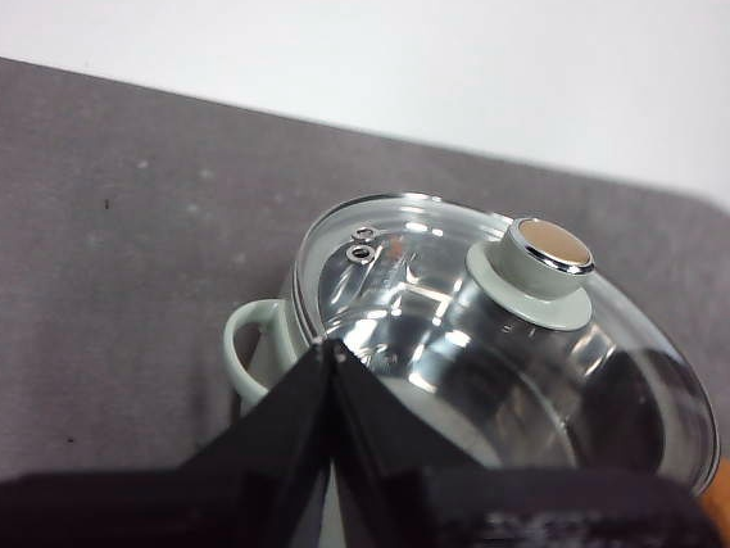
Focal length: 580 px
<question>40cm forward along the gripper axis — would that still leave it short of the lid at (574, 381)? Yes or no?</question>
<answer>No</answer>
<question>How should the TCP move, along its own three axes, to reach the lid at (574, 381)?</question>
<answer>Go 164mm right, 154mm down and 219mm forward.</answer>
